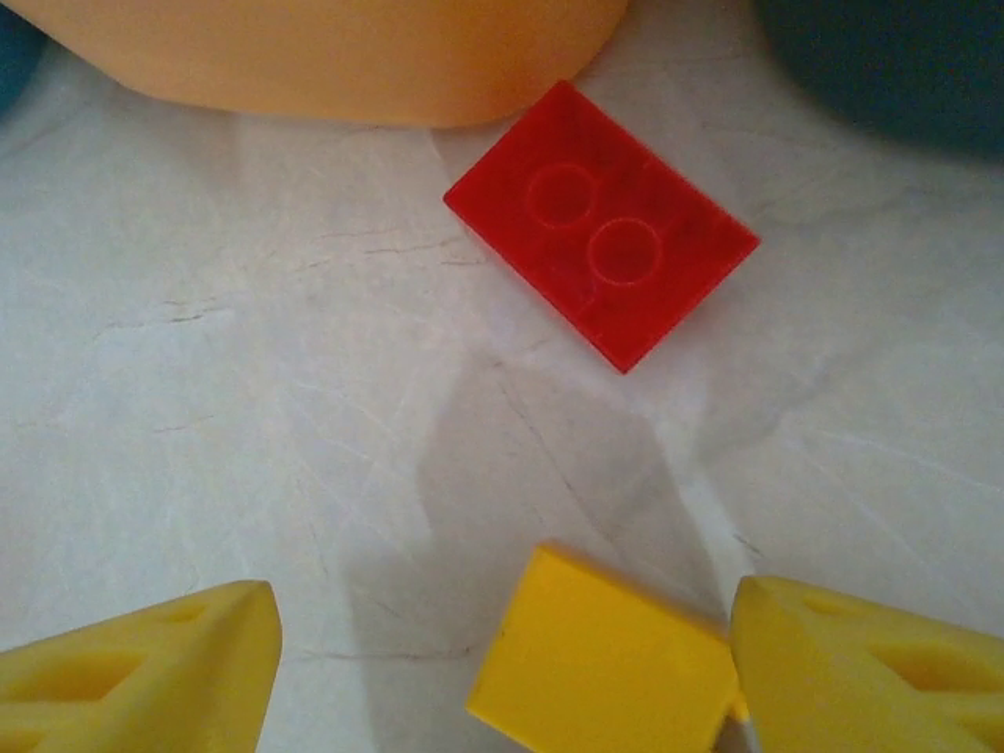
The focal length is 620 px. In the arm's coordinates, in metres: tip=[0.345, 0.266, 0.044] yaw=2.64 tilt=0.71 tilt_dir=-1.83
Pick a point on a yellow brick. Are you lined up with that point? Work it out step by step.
Yellow brick: pixel (604, 675)
Spot straight below the gripper: (521, 598)
Offset right in the picture ≈ 0.013 m
Offset up in the picture ≈ -0.012 m
Picture right, in the arm's axes = (cos(yaw), sin(yaw)) = (cos(2.64), sin(2.64)) = (-0.877, 0.481)
Picture up, in the arm's axes = (-sin(yaw), cos(yaw)) = (-0.481, -0.877)
Move = offset right × picture right + offset up × picture up = 0.013 × (-0.877, 0.481) + (-0.012) × (-0.481, -0.877) = (-0.006, 0.017) m
Goal = tip + move = (0.345, 0.266) + (-0.006, 0.017) = (0.339, 0.283) m
Distance to move = √((-0.006)² + 0.017²) = 0.018 m
Lined up (within 0.02 m)? 0.018 < 0.02, so yes
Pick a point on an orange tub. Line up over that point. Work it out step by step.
Orange tub: pixel (330, 55)
Spot straight below the gripper: (521, 598)
Offset right in the picture ≈ -0.027 m
Offset up in the picture ≈ 0.093 m
Picture right, in the arm's axes = (cos(yaw), sin(yaw)) = (cos(2.64), sin(2.64)) = (-0.877, 0.481)
Picture up, in the arm's axes = (-sin(yaw), cos(yaw)) = (-0.481, -0.877)
Move = offset right × picture right + offset up × picture up = -0.027 × (-0.877, 0.481) + 0.093 × (-0.481, -0.877) = (-0.021, -0.095) m
Goal = tip + move = (0.345, 0.266) + (-0.021, -0.095) = (0.324, 0.171) m
Distance to move = √((-0.021)² + (-0.095)²) = 0.097 m
Lined up before the move (within 0.02 m)? 0.097 ≥ 0.02, so no
